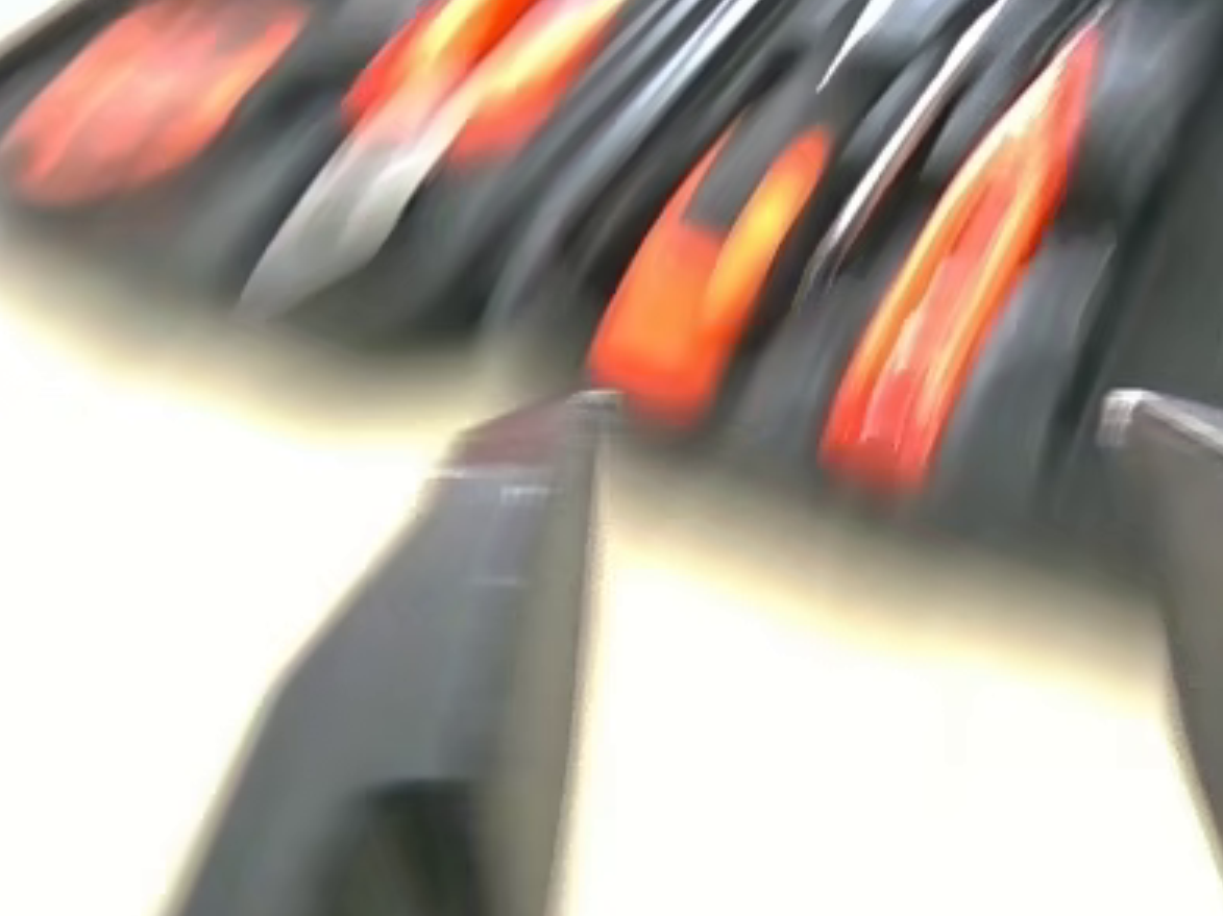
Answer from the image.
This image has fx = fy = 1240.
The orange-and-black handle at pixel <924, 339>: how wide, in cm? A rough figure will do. Looks like 2 centimetres.
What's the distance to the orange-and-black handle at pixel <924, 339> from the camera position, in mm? It's roughly 186 millimetres from the lens.
